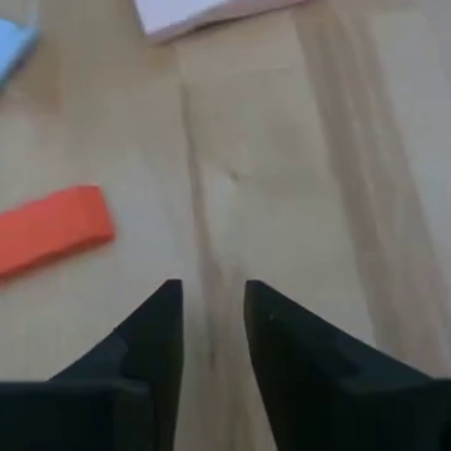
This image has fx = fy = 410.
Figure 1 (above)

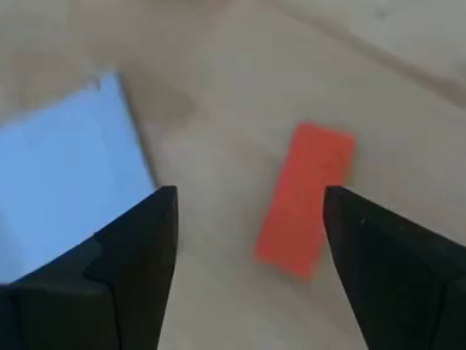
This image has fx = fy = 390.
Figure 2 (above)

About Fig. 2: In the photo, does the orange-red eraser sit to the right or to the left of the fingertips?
right
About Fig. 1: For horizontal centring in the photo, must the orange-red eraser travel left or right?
right
